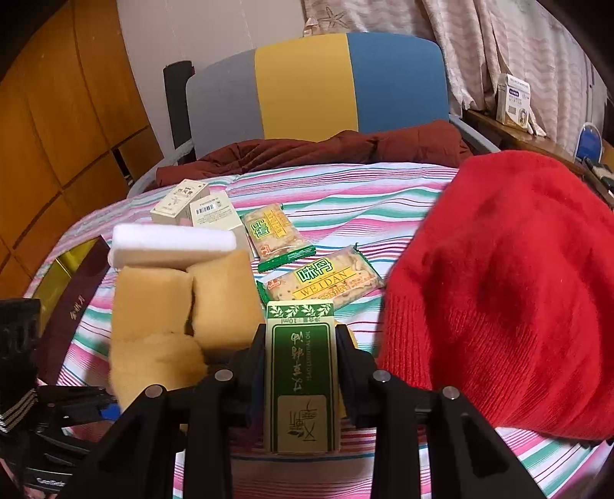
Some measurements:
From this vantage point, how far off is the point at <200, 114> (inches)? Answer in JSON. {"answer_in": 32.4}
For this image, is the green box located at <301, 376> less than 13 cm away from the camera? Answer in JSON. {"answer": true}
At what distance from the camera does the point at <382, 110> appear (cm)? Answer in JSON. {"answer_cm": 68.4}
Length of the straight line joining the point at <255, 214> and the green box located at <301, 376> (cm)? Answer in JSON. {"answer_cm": 23.3}
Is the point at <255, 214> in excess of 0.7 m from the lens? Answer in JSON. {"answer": false}
